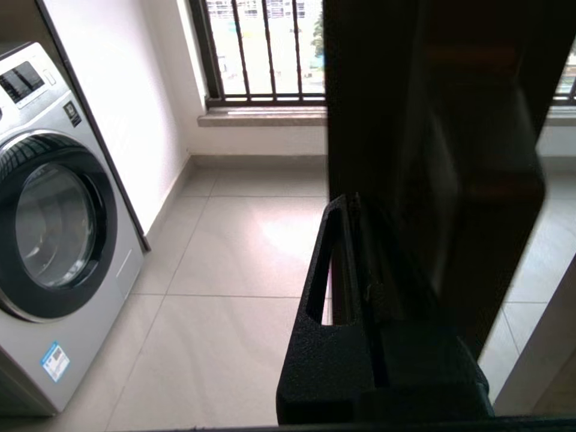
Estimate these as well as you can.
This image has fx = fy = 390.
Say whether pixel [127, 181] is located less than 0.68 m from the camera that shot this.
no

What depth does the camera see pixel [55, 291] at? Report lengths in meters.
1.08 m

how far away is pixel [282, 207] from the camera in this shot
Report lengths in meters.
1.84 m

